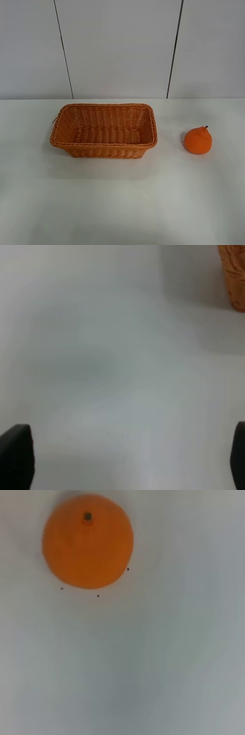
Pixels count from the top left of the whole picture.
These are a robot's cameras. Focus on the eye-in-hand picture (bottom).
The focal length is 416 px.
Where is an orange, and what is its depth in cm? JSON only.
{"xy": [88, 540], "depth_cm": 33.2}
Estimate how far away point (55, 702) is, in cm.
38.6
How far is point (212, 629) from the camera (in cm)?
38.9
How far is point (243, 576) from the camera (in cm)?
39.6
